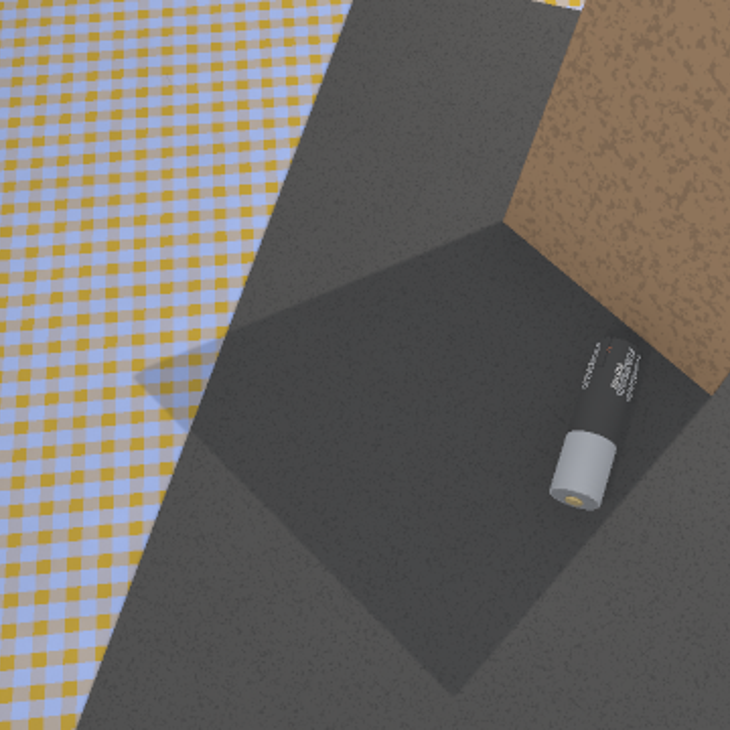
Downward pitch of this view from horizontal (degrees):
66
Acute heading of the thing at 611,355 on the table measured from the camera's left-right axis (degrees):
70
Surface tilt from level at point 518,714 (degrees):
0
